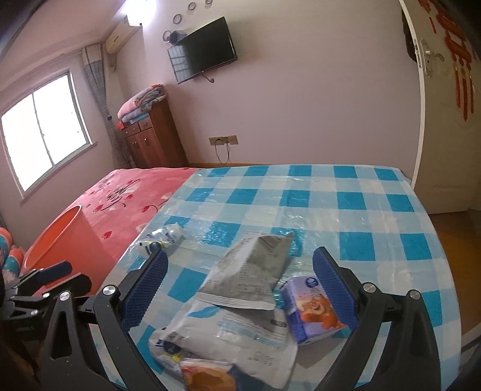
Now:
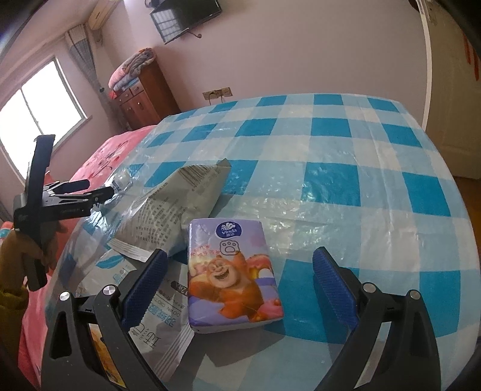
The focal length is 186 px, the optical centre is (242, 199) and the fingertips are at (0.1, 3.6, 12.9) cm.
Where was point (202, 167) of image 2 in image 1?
[275, 237]
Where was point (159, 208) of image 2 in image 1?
[254, 269]
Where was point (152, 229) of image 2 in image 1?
[258, 285]
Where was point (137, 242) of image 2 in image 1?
[238, 295]
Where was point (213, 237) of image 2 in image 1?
[306, 288]
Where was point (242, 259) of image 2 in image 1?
[323, 298]
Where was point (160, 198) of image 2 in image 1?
[252, 261]
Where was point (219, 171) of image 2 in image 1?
[287, 241]
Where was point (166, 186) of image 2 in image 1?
[255, 253]
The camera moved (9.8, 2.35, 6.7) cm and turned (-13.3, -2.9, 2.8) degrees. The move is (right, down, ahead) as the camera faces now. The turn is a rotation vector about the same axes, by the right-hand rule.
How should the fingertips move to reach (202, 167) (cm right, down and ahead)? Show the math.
In image 1: (275, 237)
Lens distortion: small
Corrected for the turn = (275, 237) rotated by (13.3, 2.9, -2.8) degrees = (285, 192)
Disparity in x = 285 − 202 = 83 px
Pixels from centre = 285 − 242 = 43 px
Depth = (focal length × move right − pixels from centre × move ahead) ÷ disparity = (186 × 9.8 − 43 × 6.7) ÷ 83 = (1822.8 − 288.1) ÷ 83 = 1534.7 ÷ 83 = 18.5 cm
Right of the camera = (x − centre x) × depth ÷ focal length = (202 − 242) × 18.5 ÷ 186 = -4.0 cm
Down from the camera = (y − centre y) × depth ÷ focal length = (167 − 199) × 18.5 ÷ 186 = -3.2 cm
Offset = (right, down, depth) − fingertips = (-4.0, -3.2, 18.5) − (0.1, 3.6, 12.9) = (-4.1, -6.8, 5.6) cm
Would closing now pinch that exact spot? no
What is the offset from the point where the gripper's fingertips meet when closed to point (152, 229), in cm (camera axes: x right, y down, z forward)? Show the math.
In image 1: (258, 285)
Lens distortion: too large to triangulate
Estimated depth ≈ 12.9 cm
Right of the camera ≈ -6.9 cm
Down from the camera ≈ 2.3 cm
Offset = (right, down, depth) − fingertips = (-6.9, 2.3, 12.9) − (0.1, 3.6, 12.9) = (-7.0, -1.3, 0.0) cm
Would closing now pinch that exact spot? no
